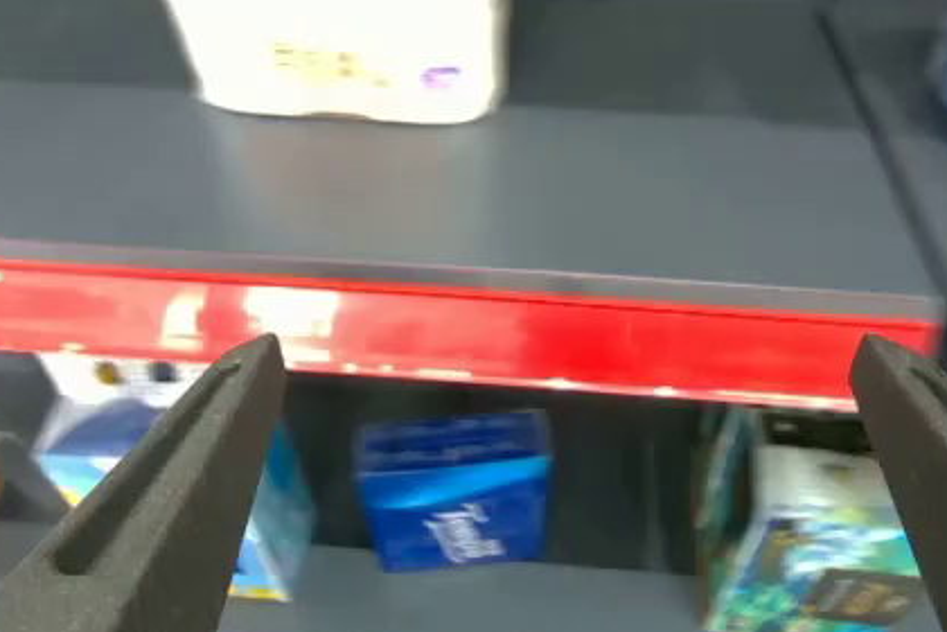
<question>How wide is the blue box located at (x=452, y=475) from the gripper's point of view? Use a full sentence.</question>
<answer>The real width of the blue box located at (x=452, y=475) is roughly 150 mm.</answer>
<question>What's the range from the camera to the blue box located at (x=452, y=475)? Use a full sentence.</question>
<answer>Seen from the camera, the blue box located at (x=452, y=475) lies at a depth of 579 mm.</answer>
